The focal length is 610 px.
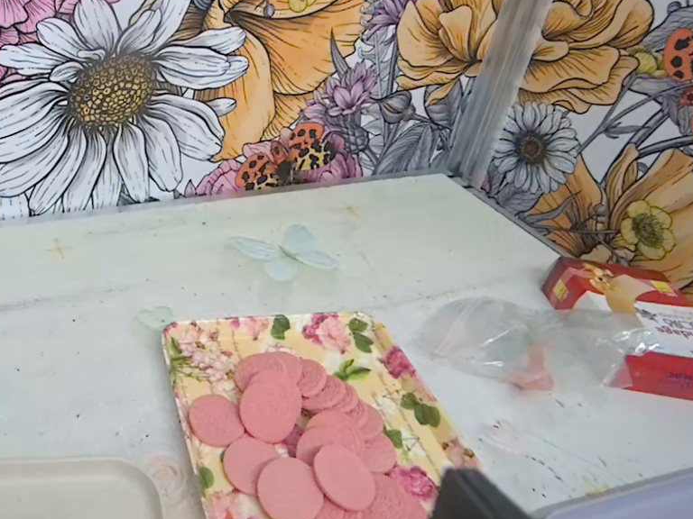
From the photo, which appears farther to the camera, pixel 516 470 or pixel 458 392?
pixel 458 392

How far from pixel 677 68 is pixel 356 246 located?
0.40 metres

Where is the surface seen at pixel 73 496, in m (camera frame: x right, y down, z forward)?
(-0.181, 0.150, 0.396)

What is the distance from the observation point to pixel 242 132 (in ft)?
2.51

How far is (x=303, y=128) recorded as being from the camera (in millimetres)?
826

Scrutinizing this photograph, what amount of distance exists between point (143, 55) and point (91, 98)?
2.93 inches

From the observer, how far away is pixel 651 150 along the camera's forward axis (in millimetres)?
857

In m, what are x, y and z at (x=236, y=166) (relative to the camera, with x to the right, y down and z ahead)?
(-0.142, -0.114, 0.789)

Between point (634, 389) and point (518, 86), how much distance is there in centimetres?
44.6

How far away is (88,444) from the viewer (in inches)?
17.05

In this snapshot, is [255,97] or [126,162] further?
[255,97]

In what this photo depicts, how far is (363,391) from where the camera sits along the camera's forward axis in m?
0.57

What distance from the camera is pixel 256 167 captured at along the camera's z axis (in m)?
0.81

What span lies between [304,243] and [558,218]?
402mm

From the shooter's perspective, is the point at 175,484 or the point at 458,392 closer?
the point at 175,484

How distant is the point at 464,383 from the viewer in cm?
61.7

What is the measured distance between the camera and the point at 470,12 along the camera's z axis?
889 mm

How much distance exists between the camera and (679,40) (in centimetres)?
80.8

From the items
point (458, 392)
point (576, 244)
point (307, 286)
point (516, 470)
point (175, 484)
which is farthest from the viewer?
point (576, 244)

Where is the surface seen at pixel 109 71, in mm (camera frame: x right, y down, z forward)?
(-252, -191, 608)

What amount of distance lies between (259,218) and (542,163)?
17.08 inches

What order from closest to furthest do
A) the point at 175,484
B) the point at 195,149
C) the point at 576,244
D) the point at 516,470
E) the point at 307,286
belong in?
the point at 175,484
the point at 516,470
the point at 307,286
the point at 195,149
the point at 576,244

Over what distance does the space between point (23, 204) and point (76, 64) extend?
0.17 m
